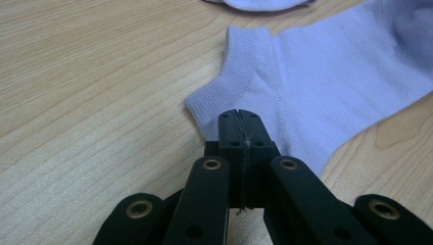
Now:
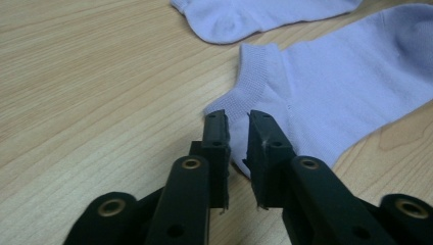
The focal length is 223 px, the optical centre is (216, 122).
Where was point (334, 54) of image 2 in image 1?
[329, 42]
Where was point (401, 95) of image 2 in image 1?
[398, 88]
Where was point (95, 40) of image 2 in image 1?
[57, 20]
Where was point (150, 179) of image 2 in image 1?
[122, 186]
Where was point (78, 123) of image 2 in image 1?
[34, 120]
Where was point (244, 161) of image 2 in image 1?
hidden
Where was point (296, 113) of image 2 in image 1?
[289, 108]
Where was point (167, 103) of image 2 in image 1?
[144, 96]
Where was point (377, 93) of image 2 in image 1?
[373, 86]
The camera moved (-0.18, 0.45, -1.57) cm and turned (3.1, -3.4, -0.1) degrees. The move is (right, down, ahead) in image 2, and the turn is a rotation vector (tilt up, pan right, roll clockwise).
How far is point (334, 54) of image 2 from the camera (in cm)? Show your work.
Same point in image 1: (329, 42)
Lens distortion: small
With the camera's turn undone = (329, 42) rotated by (-3.1, 3.4, 0.1) degrees = (344, 53)
Disparity in x = 344 - 334 = 10 px
Pixels from centre = 344 - 216 = 128 px
Depth = (focal length * move right - pixels from centre * move ahead) / disparity = (223 * (-0.18) - 128 * (-1.57)) / 10 = (-40.14 - (-200.96)) / 10 = 160.82 / 10 = 16.1 cm
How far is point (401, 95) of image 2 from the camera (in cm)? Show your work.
Same point in image 1: (398, 88)
Lens distortion: small
With the camera's turn undone = (398, 88) rotated by (-3.1, 3.4, 0.1) degrees = (420, 99)
Disparity in x = 420 - 401 = 19 px
Pixels from centre = 420 - 216 = 204 px
Depth = (focal length * move right - pixels from centre * move ahead) / disparity = (223 * (-0.18) - 204 * (-1.57)) / 19 = (-40.14 - (-320.28)) / 19 = 280.14 / 19 = 14.7 cm
